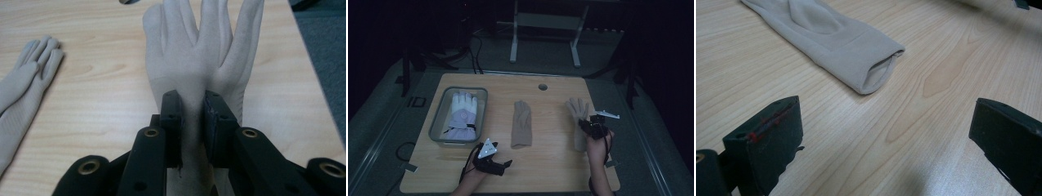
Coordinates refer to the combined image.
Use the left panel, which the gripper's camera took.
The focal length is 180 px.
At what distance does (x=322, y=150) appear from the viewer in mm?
155

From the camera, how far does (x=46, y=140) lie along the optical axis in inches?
8.06

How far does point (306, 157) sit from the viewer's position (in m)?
0.154

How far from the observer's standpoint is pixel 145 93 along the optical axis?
215 mm

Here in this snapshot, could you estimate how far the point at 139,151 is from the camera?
0.201ft

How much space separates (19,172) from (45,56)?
158 mm

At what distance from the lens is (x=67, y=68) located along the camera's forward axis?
0.259 metres

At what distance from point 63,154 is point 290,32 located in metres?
0.308

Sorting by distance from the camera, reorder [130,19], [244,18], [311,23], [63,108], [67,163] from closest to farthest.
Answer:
[244,18] < [67,163] < [63,108] < [130,19] < [311,23]

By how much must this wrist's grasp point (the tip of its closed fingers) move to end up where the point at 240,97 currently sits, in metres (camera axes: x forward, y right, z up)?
(0.026, 0.044, 0.007)

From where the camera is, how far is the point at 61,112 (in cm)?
22.1

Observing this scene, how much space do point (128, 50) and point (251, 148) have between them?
0.763 ft

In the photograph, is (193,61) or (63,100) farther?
(63,100)

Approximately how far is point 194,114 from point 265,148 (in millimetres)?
44

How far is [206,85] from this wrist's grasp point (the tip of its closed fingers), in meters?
0.022

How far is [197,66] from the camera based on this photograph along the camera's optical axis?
0.400 ft

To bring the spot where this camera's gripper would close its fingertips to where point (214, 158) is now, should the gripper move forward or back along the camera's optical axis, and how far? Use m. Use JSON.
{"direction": "back", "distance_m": 0.033}

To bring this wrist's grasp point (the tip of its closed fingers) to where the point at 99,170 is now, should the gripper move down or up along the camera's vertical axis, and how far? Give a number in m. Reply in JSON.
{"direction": "down", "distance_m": 0.017}

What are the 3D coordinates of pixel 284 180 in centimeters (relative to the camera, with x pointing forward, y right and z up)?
(4.8, 3.0, -2.3)

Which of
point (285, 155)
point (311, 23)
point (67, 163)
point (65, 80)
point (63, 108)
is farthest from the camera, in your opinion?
point (311, 23)

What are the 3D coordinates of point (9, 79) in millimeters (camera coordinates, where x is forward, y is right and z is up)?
(240, -223, 25)

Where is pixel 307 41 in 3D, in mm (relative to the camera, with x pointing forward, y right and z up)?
(963, 736, 305)

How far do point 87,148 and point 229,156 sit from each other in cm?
16.6

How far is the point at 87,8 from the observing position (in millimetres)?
333

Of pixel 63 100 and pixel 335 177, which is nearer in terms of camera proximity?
pixel 335 177

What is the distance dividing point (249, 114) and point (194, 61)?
0.096m

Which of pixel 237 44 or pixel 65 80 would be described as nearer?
pixel 237 44
